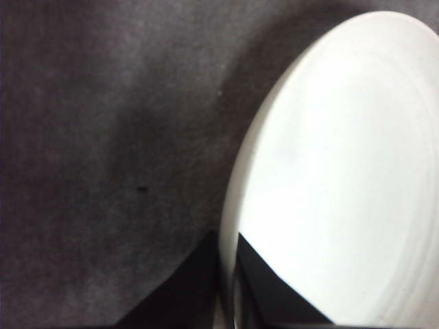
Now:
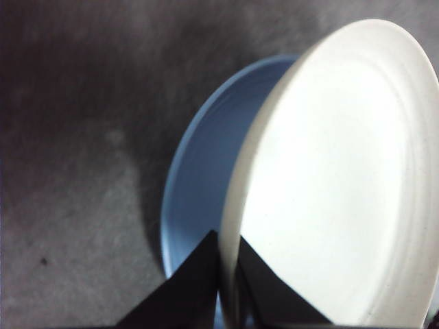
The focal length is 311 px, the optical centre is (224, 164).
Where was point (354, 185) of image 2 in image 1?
out of view
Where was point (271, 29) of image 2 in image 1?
out of view
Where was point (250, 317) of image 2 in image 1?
on the gripper
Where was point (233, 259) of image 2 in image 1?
on the gripper
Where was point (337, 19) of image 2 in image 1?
out of view
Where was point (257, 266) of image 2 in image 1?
on the gripper
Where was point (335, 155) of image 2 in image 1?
out of view
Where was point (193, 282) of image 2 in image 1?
on the gripper
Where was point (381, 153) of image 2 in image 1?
out of view
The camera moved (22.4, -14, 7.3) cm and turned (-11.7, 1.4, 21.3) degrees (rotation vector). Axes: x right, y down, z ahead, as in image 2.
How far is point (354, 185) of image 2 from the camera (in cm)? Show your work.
Same point in image 1: out of view, so can't triangulate
Estimated depth ≈ 18.9 cm
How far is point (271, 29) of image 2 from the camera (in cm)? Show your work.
Same point in image 1: out of view, so can't triangulate
Estimated depth ≈ 22.5 cm
